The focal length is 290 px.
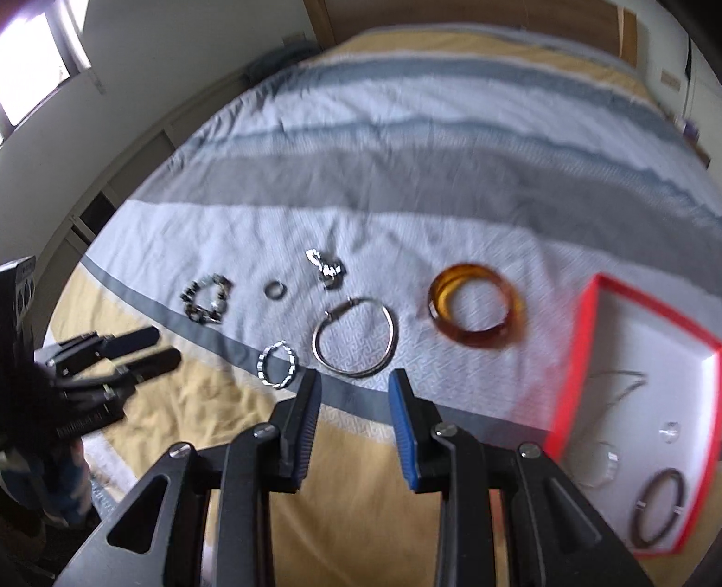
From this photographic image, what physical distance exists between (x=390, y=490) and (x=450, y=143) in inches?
16.47

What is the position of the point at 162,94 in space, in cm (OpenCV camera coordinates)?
(-98.7, -101.7, 89.9)

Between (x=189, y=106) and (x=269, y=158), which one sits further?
(x=189, y=106)

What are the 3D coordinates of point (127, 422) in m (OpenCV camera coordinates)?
(-0.276, 0.151, 0.226)

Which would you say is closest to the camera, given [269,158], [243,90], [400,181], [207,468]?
[207,468]

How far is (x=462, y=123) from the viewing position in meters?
0.392

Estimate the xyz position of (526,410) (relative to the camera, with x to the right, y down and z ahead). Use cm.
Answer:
(12.1, 8.3, 16.9)

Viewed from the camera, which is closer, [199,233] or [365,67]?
[199,233]

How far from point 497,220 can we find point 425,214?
3.04 inches

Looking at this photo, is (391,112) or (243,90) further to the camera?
(243,90)

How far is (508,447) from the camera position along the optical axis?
0.516 ft

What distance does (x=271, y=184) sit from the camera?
0.405 metres

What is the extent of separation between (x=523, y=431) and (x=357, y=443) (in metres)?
0.120

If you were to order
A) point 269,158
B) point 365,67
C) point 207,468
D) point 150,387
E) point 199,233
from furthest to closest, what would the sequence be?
1. point 365,67
2. point 269,158
3. point 199,233
4. point 150,387
5. point 207,468

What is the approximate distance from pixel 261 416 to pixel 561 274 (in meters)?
0.297

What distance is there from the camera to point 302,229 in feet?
1.058

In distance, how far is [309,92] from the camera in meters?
0.704

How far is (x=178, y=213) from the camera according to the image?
422 mm

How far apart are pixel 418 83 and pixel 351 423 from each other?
0.743m

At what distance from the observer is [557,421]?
0.148m

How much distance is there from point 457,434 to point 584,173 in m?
0.422

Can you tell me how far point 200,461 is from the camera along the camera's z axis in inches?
2.38

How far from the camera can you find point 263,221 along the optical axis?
1.153 ft
